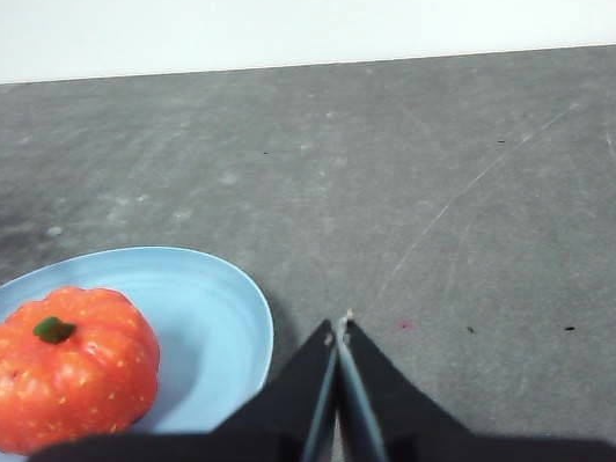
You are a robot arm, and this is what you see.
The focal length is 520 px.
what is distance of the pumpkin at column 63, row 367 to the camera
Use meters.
Around 0.225 meters.

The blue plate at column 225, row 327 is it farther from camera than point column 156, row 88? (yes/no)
No.

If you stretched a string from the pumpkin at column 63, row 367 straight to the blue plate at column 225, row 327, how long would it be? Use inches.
Around 3.8 inches.

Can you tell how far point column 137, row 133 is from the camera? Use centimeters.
Around 58.1 centimeters.

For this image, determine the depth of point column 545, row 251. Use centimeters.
Around 33.2 centimeters.

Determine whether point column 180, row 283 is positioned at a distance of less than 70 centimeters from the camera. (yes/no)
Yes.

